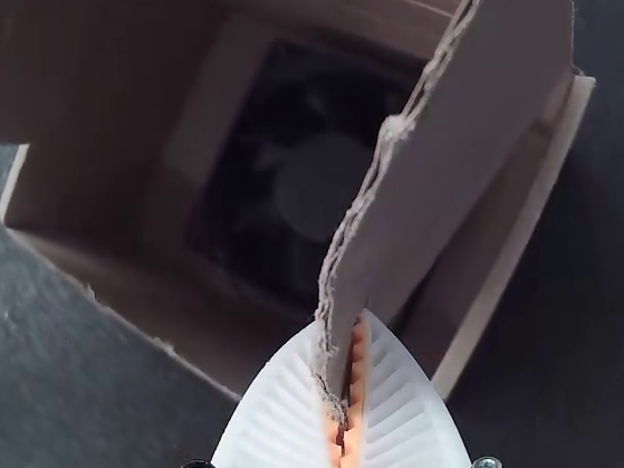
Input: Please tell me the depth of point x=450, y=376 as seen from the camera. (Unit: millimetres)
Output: Close to 153 mm.
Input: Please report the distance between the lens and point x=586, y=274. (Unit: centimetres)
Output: It's roughly 22.5 cm from the lens.
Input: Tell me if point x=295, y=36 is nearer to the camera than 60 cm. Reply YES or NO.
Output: YES.
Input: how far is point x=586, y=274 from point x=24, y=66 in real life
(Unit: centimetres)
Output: Roughly 22.7 cm.
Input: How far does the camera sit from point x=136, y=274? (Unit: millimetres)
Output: Depth: 243 mm.
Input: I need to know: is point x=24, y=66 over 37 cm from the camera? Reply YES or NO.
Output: NO.
